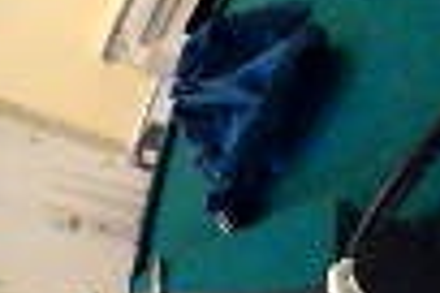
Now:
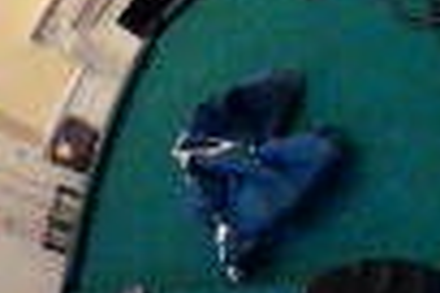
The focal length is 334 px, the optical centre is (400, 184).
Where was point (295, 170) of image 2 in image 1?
[268, 84]
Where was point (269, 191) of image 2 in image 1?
[247, 116]
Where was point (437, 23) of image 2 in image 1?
out of view
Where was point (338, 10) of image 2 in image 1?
out of view
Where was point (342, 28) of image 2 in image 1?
out of view
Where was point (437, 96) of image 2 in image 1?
out of view
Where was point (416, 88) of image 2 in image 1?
out of view
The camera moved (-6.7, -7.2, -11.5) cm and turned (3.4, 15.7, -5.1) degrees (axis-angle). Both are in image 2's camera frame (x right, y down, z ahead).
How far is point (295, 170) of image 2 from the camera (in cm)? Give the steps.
Match in image 1: (268, 84)
Lens distortion: too large to triangulate
Estimated depth: about 37.0 cm
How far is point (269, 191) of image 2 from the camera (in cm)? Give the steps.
Match in image 1: (247, 116)
Lens distortion: too large to triangulate
Estimated depth: about 37.4 cm
